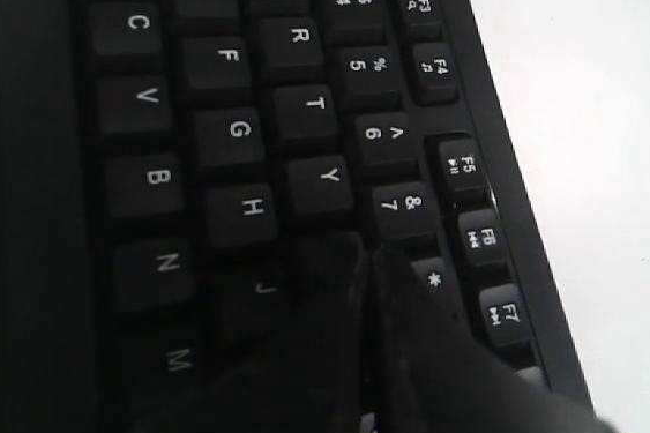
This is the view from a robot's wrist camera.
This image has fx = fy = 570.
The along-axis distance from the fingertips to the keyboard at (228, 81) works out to 3.0 centimetres.
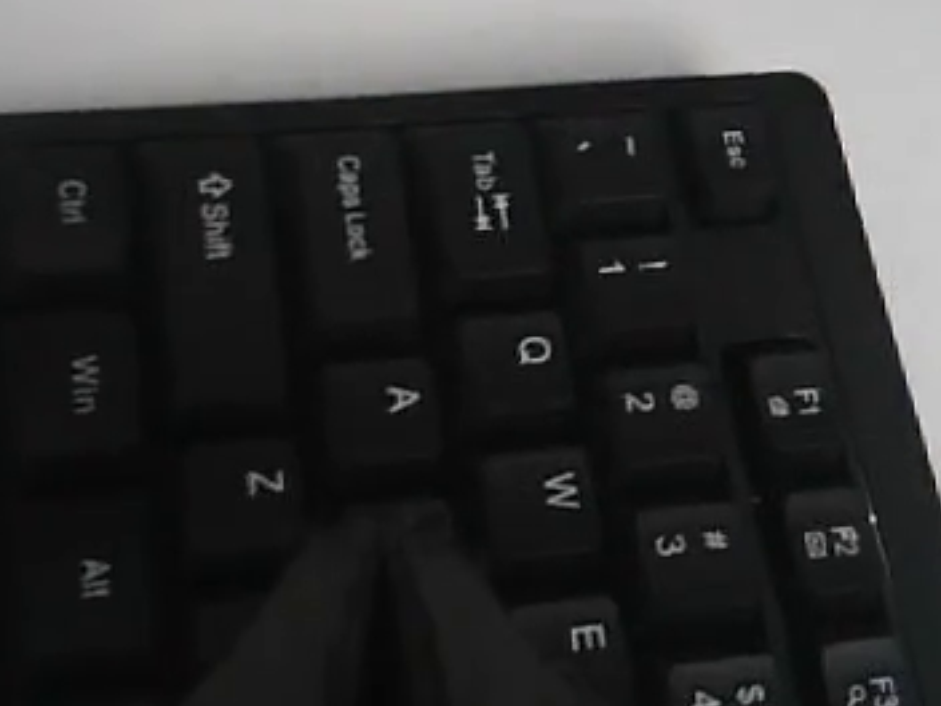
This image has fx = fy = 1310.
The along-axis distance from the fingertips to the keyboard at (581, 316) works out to 6.5 centimetres.
